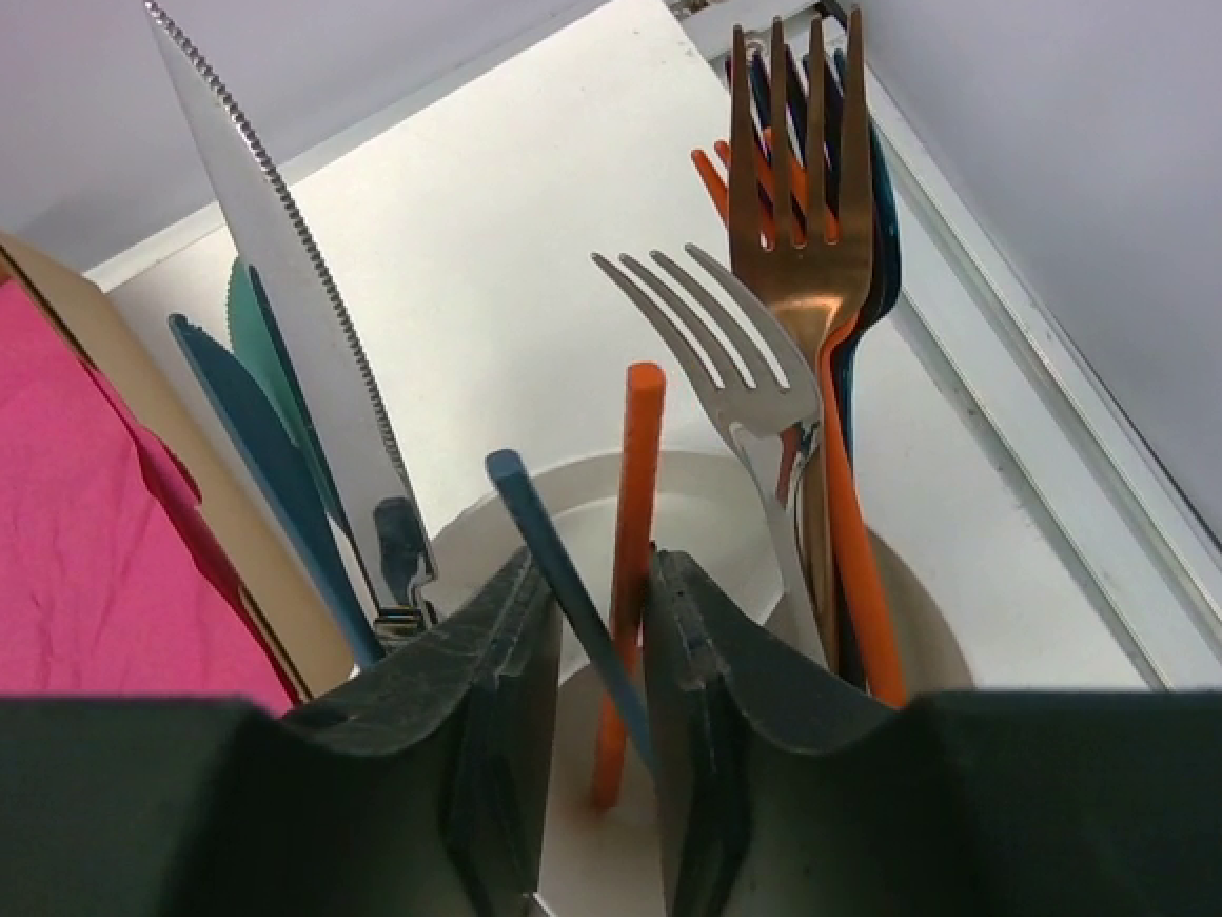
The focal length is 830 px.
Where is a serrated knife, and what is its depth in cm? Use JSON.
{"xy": [272, 237], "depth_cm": 13.6}
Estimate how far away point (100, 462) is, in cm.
26.3
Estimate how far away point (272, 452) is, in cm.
15.4
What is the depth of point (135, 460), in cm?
26.1
